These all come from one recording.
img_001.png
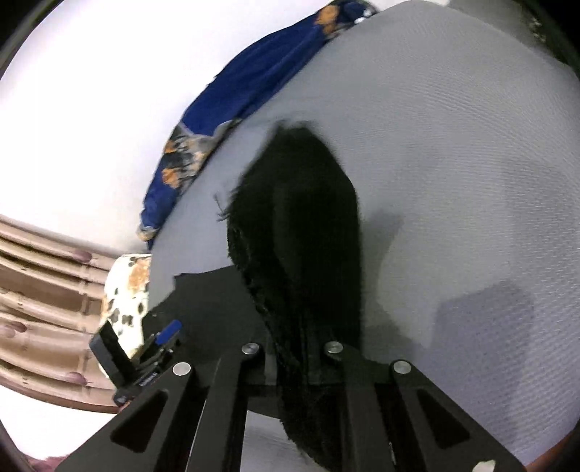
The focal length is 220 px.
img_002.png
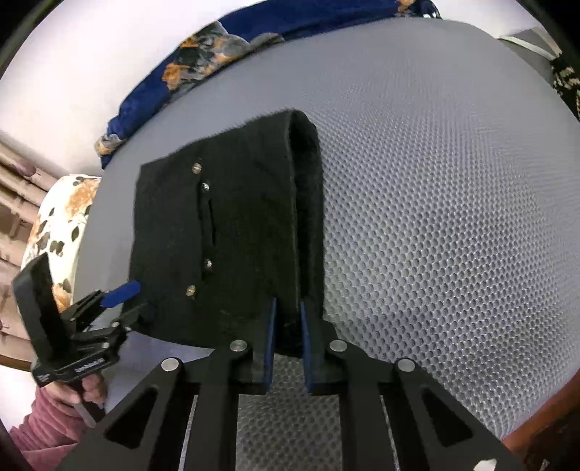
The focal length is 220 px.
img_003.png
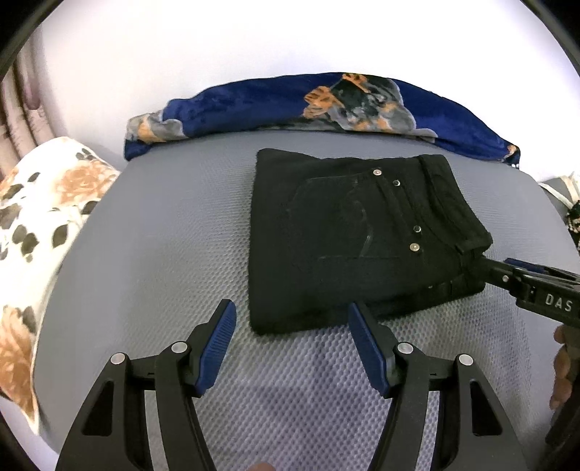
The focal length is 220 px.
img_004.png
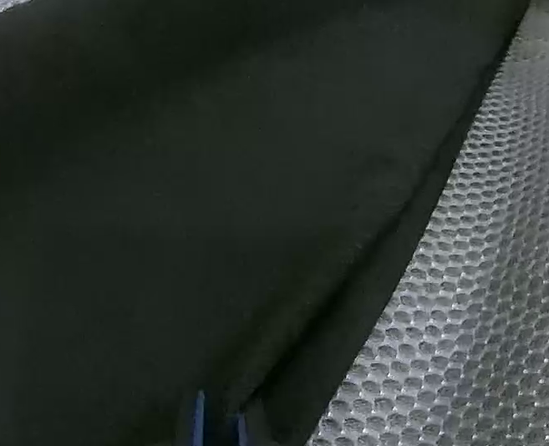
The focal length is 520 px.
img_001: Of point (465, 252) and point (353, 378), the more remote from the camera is point (465, 252).
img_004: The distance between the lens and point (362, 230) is 5.8 inches.
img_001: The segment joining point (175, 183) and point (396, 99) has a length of 22.6 inches.
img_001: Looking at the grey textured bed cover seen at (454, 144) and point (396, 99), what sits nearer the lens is the grey textured bed cover seen at (454, 144).
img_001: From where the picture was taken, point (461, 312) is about 5.9 inches away.
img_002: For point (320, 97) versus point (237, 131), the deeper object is point (320, 97).
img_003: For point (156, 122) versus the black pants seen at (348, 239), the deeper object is point (156, 122).
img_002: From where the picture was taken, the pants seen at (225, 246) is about 6.3 inches away.
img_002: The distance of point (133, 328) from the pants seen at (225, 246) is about 5.0 inches.
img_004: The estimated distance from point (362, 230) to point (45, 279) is 3.5 inches.
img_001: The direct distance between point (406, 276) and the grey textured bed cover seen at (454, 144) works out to 5.7 inches.
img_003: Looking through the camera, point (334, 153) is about 13.7 inches away.
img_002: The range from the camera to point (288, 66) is 10.9 inches.
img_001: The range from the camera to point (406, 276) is 7.5 inches.
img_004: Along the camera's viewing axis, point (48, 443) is 4.3 inches out.
